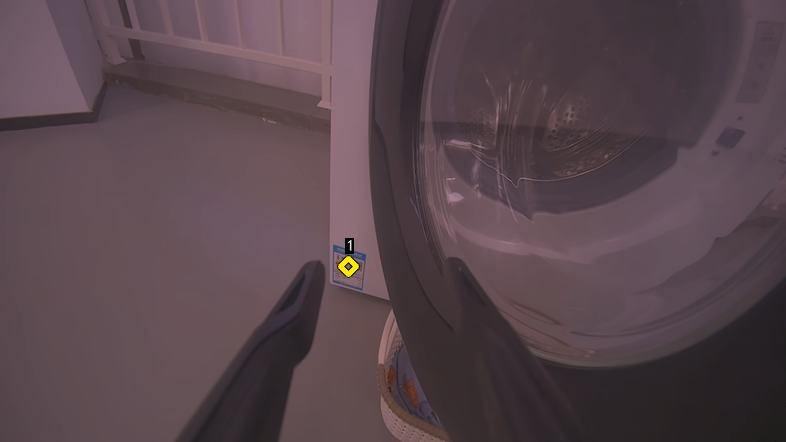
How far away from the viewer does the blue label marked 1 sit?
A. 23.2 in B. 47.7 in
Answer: A.
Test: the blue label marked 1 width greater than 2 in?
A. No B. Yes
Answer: B.
